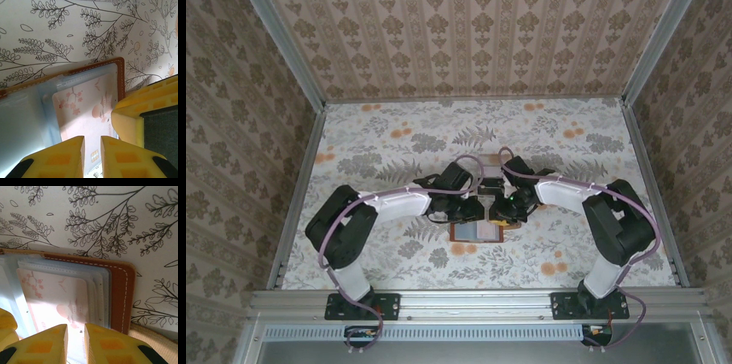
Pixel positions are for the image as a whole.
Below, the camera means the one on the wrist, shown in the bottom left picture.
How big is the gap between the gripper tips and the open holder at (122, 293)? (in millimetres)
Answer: roughly 38 mm
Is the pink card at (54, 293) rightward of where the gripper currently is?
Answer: no
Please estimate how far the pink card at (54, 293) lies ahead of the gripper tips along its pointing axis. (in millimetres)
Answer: 12 mm from the fingertips.
